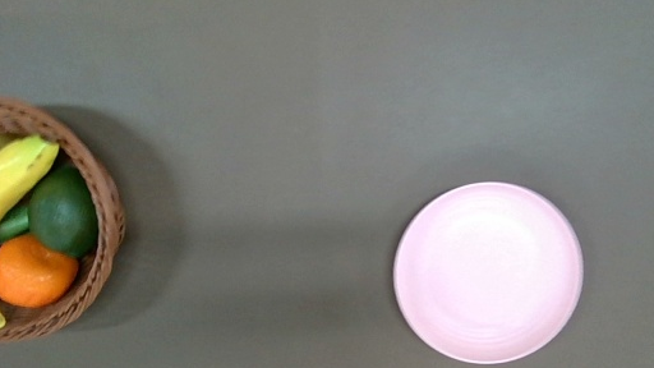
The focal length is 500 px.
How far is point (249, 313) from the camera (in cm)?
55.6
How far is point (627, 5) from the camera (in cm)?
50.8
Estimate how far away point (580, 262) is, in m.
0.518
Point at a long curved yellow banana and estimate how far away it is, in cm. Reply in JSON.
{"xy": [19, 165], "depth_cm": 44.6}
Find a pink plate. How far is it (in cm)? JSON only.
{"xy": [488, 270], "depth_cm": 53.7}
